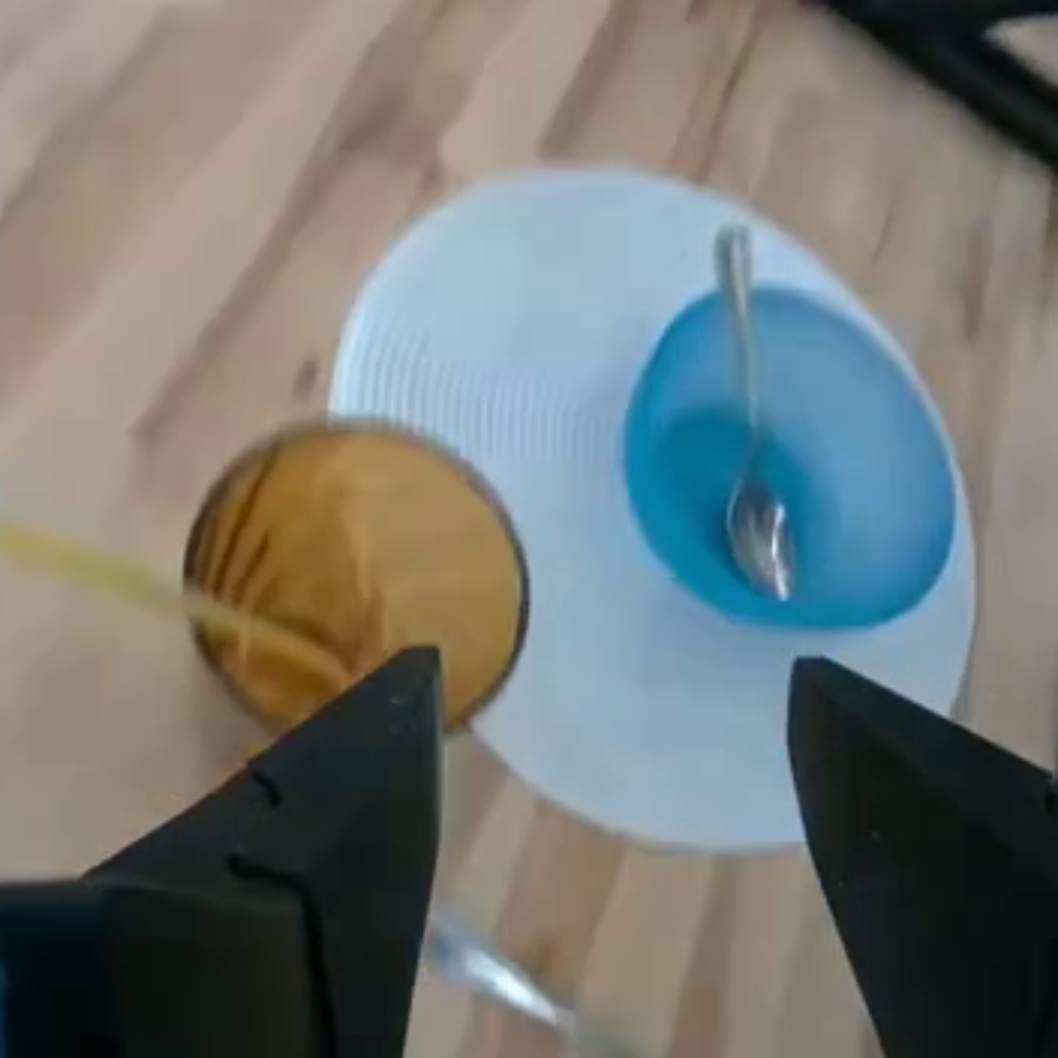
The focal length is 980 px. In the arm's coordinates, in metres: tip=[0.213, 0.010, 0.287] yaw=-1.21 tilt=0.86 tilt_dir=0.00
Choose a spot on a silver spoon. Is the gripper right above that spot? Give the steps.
Silver spoon: at (755, 512)
Going straight down, the gripper lands at: (267, 894)
Gap right in the picture ≈ 0.215 m
Gap up in the picture ≈ 0.184 m
Picture right, in the arm's axes = (cos(yaw), sin(yaw)) = (cos(-1.21), sin(-1.21)) = (0.353, -0.936)
Picture up, in the arm's axes = (-sin(yaw), cos(yaw)) = (0.936, 0.353)
Move = gap right × picture right + gap up × picture up = 0.215 × (0.353, -0.936) + 0.184 × (0.936, 0.353) = (0.248, -0.136) m
Goal = tip + move = (0.213, 0.010) + (0.248, -0.136) = (0.461, -0.126) m
Distance to move = √(0.248² + (-0.136)²) = 0.283 m
Lined up (within 0.02 m)? 0.283 ≥ 0.02, so no
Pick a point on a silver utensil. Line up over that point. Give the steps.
Silver utensil: at (461, 957)
Going straight down, the gripper lands at: (267, 894)
Gap right in the picture ≈ 0.076 m
Gap up in the picture ≈ -0.020 m
Picture right, in the arm's axes = (cos(yaw), sin(yaw)) = (cos(-1.21), sin(-1.21)) = (0.353, -0.936)
Picture up, in the arm's axes = (-sin(yaw), cos(yaw)) = (0.936, 0.353)
Move = gap right × picture right + gap up × picture up = 0.076 × (0.353, -0.936) + (-0.020) × (0.936, 0.353) = (0.008, -0.078) m
Goal = tip + move = (0.213, 0.010) + (0.008, -0.078) = (0.221, -0.068) m
Distance to move = √(0.008² + (-0.078)²) = 0.078 m
Lined up before the move (within 0.02 m)? 0.078 ≥ 0.02, so no
